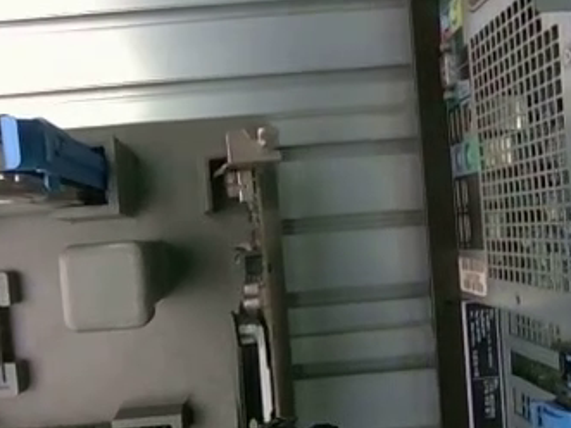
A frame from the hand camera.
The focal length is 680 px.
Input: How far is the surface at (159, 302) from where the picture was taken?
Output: roughly 14.2 in
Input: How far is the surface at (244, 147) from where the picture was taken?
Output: roughly 9.6 in
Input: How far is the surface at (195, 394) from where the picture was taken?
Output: roughly 14.2 in
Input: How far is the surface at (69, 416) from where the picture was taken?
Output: roughly 13.9 in
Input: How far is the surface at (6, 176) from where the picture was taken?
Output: roughly 8.4 in
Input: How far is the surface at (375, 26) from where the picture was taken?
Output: roughly 14.7 in
